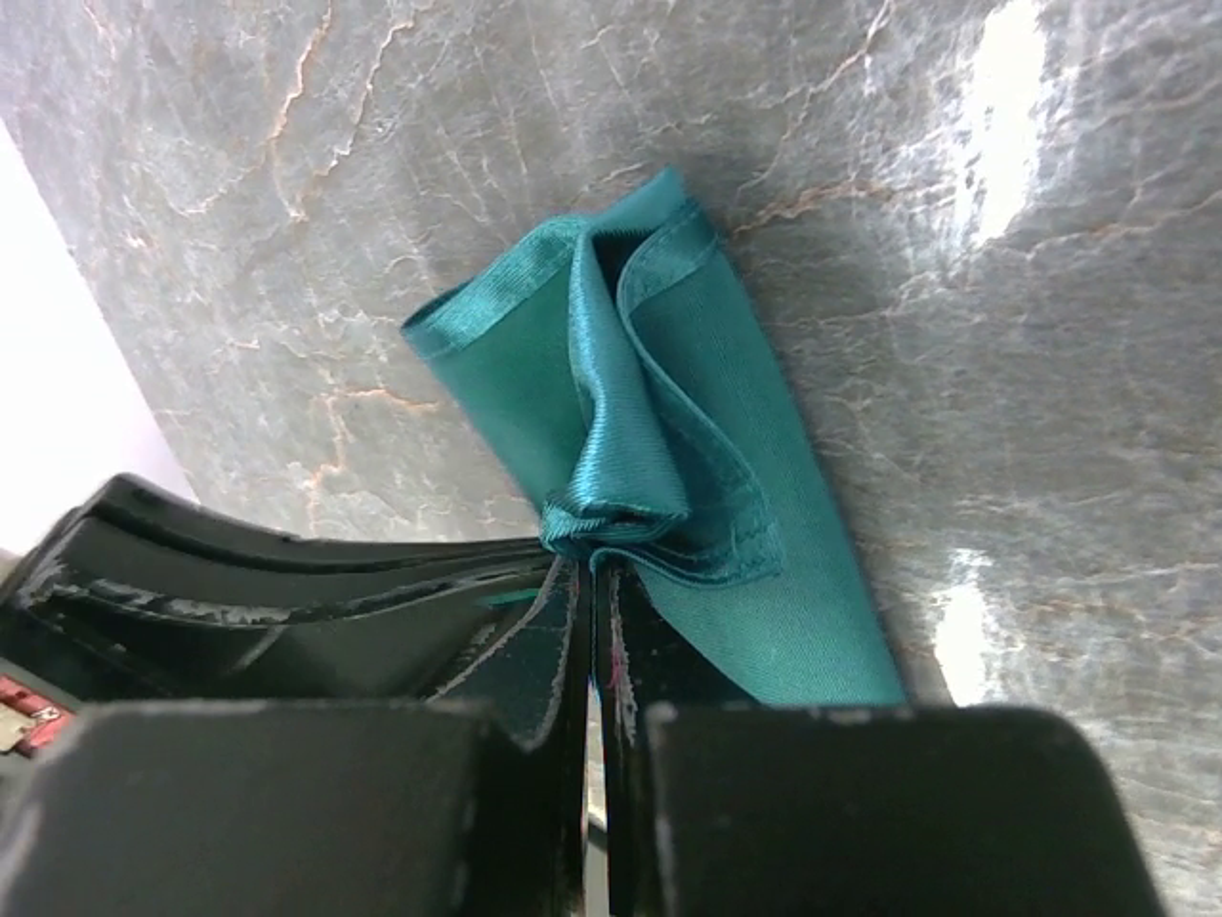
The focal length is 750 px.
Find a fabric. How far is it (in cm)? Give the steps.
Location: (604, 354)
Opposite edges: (582, 558), (796, 413)
Size in the image = √((796 − 582)² + (558 − 413)²) = 258 px
Actual size ≈ 4.9 cm
Distance = focal length × actual size / size in the image = 750 × 4.9 / 258 = 14.2 cm
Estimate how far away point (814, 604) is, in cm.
15.6
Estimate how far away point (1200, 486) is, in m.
0.10
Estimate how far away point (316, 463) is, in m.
0.33
